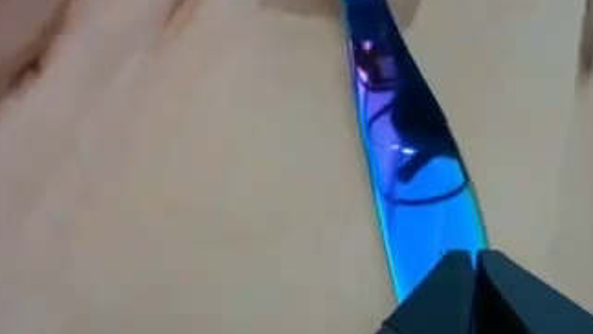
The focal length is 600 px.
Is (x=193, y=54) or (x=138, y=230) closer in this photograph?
(x=138, y=230)

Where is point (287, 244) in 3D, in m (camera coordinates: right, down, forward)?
(-0.001, 0.014, 0.109)

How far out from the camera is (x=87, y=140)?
130 millimetres

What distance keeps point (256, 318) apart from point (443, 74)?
6.3 cm

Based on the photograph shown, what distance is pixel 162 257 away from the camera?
11.3 centimetres

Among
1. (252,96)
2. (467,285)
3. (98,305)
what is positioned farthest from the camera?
(252,96)

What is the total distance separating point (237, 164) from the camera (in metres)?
0.120

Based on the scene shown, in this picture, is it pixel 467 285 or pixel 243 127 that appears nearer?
pixel 467 285

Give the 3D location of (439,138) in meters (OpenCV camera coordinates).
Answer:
(0.028, -0.006, 0.115)

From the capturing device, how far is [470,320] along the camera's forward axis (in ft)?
0.259

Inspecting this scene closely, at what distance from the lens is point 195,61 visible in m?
0.139

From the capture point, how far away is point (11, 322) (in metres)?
0.110

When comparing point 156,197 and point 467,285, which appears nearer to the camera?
point 467,285

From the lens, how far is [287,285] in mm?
106

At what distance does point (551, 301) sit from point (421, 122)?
0.050m

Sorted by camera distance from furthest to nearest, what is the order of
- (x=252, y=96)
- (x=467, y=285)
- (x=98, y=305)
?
1. (x=252, y=96)
2. (x=98, y=305)
3. (x=467, y=285)

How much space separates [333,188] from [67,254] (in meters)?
0.049

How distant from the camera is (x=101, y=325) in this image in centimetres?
10.8

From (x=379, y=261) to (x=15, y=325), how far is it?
63 millimetres

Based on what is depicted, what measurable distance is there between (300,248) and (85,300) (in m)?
0.038

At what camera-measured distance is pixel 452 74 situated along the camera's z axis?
0.124m

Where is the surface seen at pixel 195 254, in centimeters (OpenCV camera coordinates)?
(-1.8, 1.6, 11.2)
